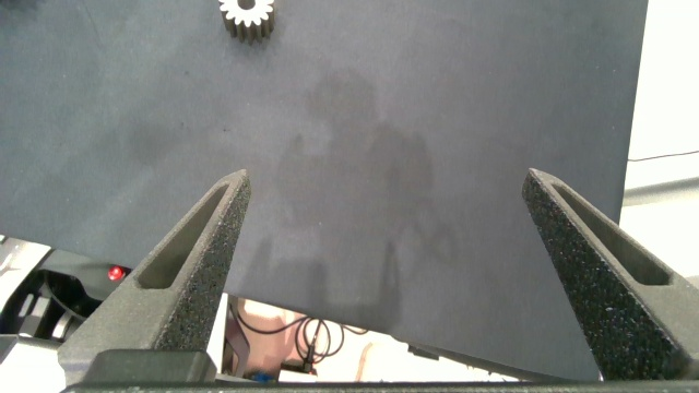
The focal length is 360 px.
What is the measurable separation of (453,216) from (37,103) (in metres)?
0.348

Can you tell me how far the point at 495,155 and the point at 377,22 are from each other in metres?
0.168

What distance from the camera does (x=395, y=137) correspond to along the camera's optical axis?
1.050 ft

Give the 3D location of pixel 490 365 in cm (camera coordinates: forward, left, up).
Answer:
(32.4, -12.5, -15.4)

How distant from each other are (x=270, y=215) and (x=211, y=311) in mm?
203

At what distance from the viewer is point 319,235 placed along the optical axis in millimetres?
296

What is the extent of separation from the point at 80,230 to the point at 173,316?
0.839ft

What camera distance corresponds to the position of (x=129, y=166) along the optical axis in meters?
0.276

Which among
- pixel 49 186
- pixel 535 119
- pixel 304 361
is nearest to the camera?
pixel 49 186

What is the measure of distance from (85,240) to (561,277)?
12.11 inches

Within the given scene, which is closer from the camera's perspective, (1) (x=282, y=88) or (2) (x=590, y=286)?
(2) (x=590, y=286)

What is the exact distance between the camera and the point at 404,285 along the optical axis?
304 mm

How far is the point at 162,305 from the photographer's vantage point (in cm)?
7.3

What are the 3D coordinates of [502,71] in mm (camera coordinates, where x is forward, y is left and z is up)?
(350, -147, 125)

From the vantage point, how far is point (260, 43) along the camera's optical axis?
0.308m

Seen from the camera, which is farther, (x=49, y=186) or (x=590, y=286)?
(x=49, y=186)

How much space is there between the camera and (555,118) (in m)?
0.354

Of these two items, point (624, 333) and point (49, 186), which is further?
point (49, 186)

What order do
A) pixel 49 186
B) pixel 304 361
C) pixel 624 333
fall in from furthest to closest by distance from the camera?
pixel 304 361 → pixel 49 186 → pixel 624 333

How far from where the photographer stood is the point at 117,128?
27.8 centimetres

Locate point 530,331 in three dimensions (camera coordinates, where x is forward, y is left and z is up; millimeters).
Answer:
(319, -159, -122)

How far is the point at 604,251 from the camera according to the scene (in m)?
0.085

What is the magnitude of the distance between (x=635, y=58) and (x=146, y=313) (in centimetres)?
49.7
